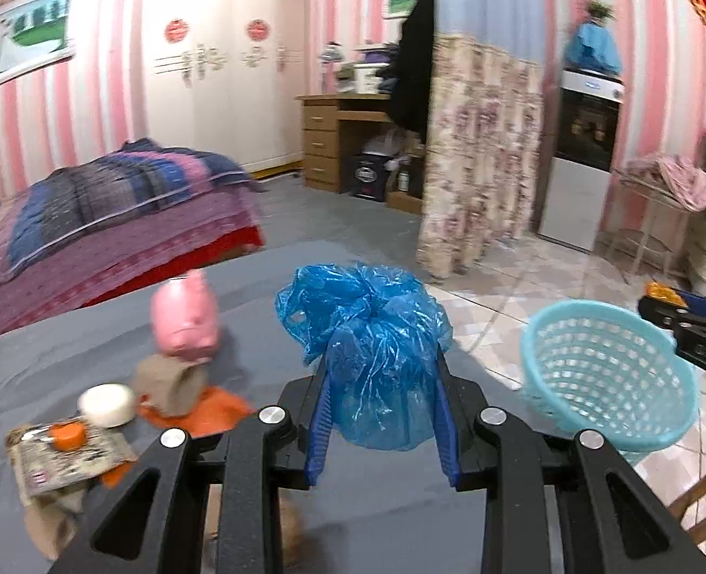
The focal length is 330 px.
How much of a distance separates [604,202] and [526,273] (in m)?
0.666

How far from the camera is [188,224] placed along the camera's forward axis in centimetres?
110.9

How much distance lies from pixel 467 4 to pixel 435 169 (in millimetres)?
613

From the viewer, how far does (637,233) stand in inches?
54.27

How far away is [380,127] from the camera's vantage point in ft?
7.155

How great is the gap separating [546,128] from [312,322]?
206.2cm

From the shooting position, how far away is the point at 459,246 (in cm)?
126.4

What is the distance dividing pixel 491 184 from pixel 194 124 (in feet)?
7.178

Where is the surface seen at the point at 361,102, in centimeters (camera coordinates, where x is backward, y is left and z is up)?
(-197.3, -4.0, 122.5)

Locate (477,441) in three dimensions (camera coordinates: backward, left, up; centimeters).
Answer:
(-7.0, -2.9, -3.8)

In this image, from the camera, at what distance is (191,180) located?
107.1cm

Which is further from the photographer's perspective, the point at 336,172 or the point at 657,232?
the point at 336,172

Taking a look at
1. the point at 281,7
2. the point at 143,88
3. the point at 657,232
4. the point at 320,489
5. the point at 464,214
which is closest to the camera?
the point at 320,489

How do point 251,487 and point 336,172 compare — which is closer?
point 251,487

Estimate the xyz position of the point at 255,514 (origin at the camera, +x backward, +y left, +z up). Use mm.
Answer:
(-48, 19, -41)

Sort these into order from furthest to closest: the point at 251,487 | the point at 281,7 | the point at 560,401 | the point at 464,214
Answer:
the point at 281,7, the point at 464,214, the point at 560,401, the point at 251,487

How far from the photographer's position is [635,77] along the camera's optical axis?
1.096 meters

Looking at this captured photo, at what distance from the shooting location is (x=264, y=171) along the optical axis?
9.202 ft

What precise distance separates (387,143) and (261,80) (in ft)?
4.420

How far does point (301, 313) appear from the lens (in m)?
0.130

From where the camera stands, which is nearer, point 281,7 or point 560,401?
point 560,401

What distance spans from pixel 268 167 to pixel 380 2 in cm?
176.2

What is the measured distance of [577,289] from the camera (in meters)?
1.261
